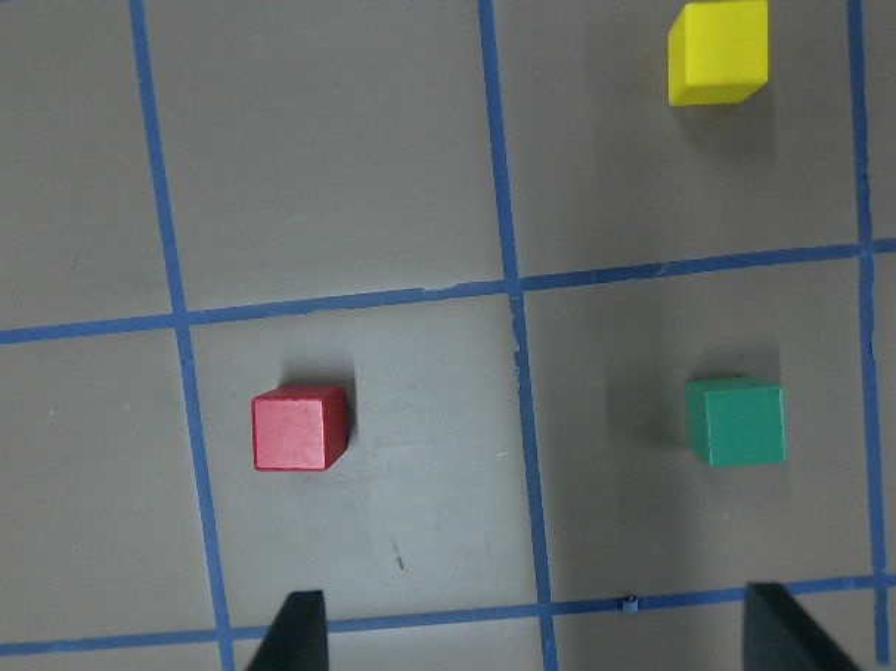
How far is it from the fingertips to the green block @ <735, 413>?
310 mm.
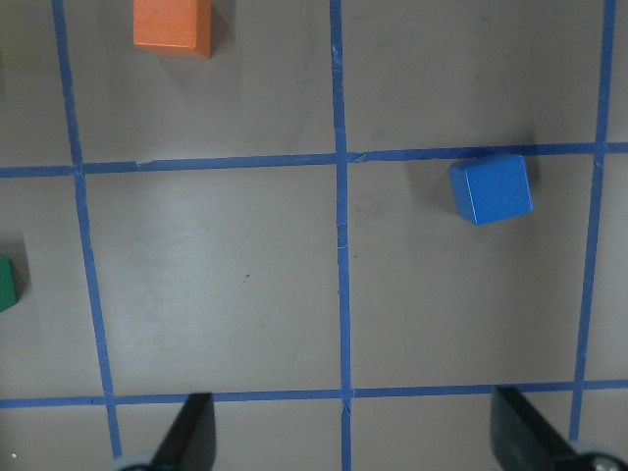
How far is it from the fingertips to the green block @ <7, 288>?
413 mm.
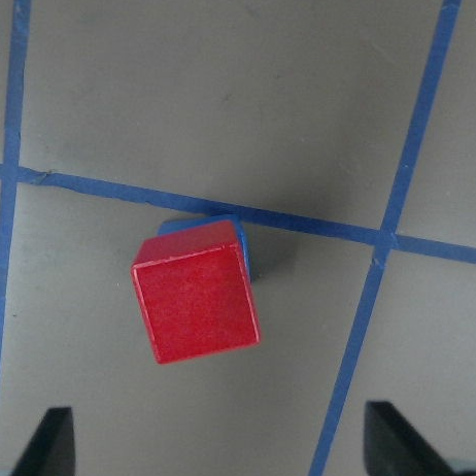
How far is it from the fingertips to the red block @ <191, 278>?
64 mm.
